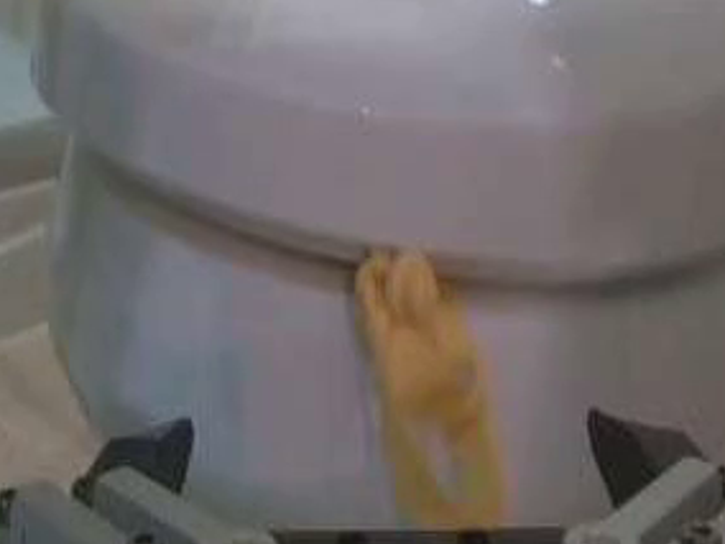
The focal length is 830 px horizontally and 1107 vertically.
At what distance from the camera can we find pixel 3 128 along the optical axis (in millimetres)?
1021

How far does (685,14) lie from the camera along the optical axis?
347mm

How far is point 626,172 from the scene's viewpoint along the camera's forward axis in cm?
29.7

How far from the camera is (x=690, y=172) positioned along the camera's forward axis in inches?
12.46

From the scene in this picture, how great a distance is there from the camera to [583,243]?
29.0 centimetres

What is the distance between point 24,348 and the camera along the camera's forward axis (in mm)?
863

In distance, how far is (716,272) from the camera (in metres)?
0.355

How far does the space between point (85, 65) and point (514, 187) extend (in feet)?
0.515

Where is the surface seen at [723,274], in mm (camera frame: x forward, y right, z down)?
(361, 157, 1)

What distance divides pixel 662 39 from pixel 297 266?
167mm

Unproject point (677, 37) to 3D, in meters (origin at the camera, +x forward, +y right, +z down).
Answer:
(0.333, 0.128, -0.072)

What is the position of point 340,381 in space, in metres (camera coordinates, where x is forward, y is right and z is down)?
(0.276, -0.007, 0.027)

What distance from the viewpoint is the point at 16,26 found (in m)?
1.016

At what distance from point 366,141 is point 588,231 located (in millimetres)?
84

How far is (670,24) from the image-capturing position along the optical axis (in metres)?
0.340
